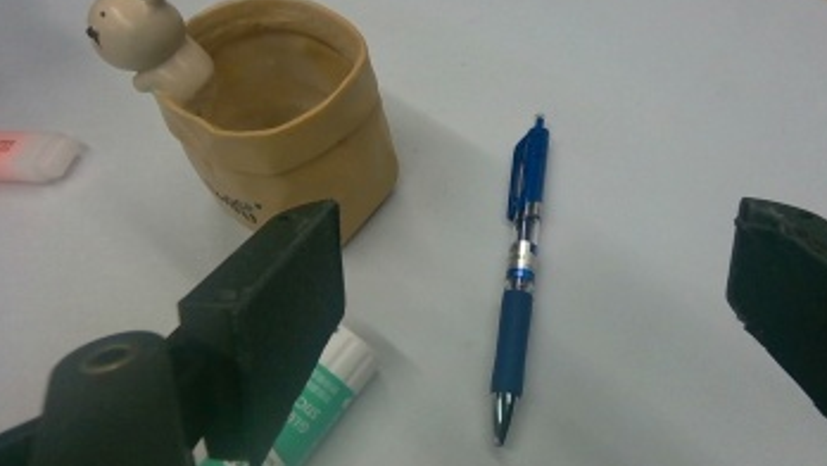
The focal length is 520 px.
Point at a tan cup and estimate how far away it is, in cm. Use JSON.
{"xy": [281, 131], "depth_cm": 15.7}
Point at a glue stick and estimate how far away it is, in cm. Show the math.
Position in the image: (29, 155)
Endpoints: (33, 131), (33, 181)
Apparent size = 181 − 131 = 50 px
Physical size ≈ 2.4 cm
Distance from the camera = focal length × physical size / apparent size = 520 × 2.4 / 50 = 25.0 cm
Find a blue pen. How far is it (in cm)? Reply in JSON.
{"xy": [533, 146], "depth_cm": 23.9}
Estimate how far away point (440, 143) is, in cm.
25.2
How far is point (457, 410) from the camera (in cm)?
18.0
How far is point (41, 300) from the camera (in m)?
0.21
